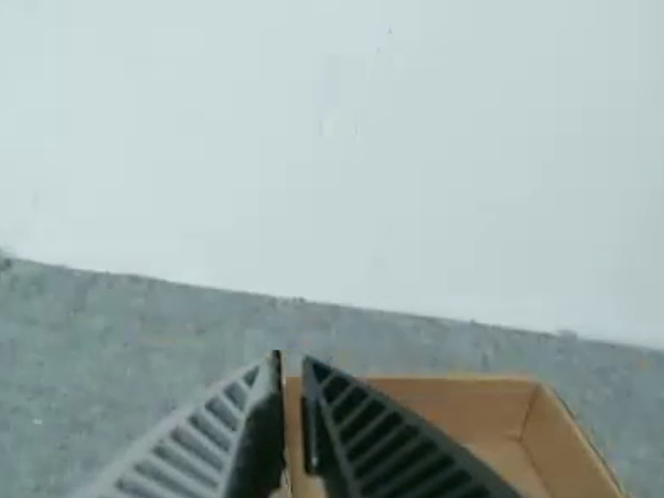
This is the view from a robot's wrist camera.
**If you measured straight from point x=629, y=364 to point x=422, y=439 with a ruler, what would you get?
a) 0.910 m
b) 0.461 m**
b)

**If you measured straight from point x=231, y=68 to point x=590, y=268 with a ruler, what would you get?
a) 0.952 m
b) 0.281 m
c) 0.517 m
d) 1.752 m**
b)

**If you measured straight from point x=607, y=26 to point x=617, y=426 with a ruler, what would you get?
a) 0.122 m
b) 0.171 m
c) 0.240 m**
c)

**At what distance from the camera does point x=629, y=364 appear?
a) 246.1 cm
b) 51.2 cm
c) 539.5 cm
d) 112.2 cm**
b)

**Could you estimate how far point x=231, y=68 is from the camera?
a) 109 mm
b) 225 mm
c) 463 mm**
c)

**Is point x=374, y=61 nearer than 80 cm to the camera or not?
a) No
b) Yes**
b)

